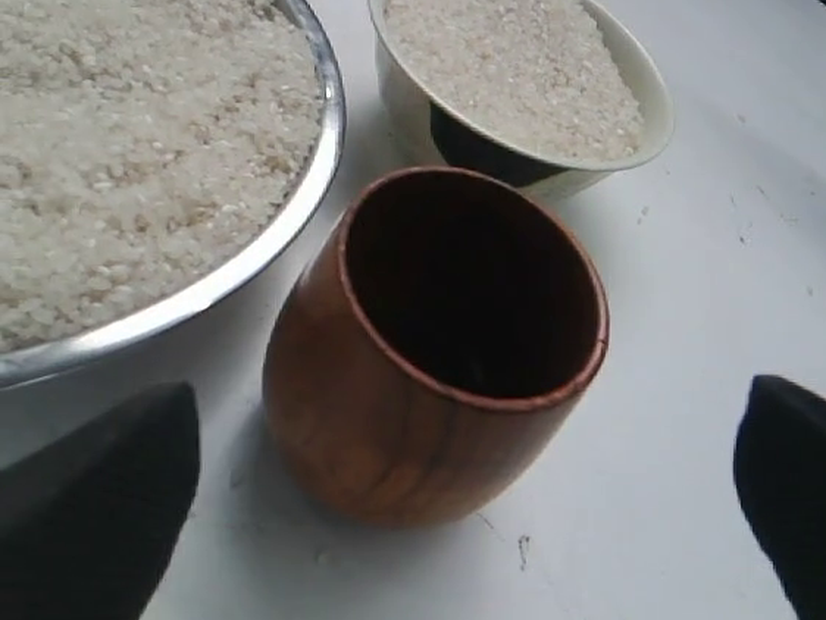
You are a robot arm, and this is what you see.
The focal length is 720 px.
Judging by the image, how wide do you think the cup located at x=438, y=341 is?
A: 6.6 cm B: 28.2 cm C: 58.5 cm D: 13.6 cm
A
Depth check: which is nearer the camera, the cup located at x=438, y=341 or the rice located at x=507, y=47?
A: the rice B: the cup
B
